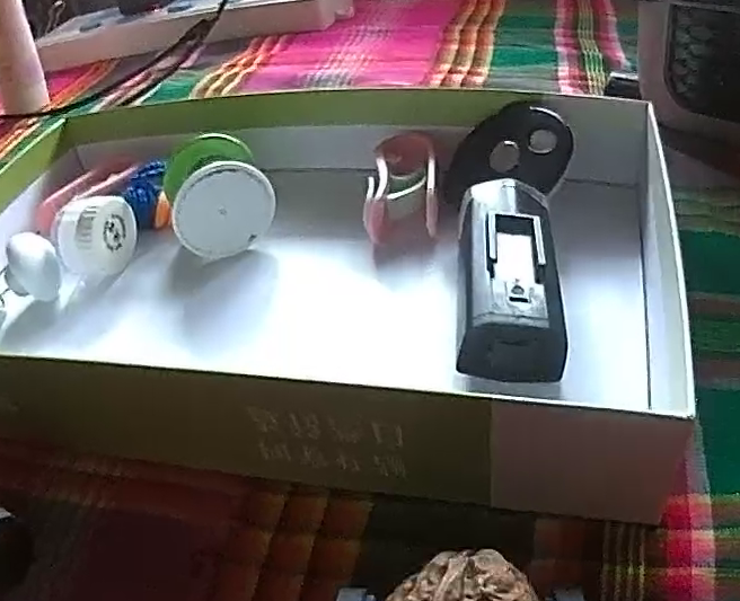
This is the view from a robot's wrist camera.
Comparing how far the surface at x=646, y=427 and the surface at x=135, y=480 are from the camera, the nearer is the surface at x=646, y=427.
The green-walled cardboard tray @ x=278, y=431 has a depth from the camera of 5.7 inches.
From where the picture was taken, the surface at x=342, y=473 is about 5.8 inches away.
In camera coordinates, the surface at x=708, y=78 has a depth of 9.6 inches.
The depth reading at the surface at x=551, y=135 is 8.7 inches.
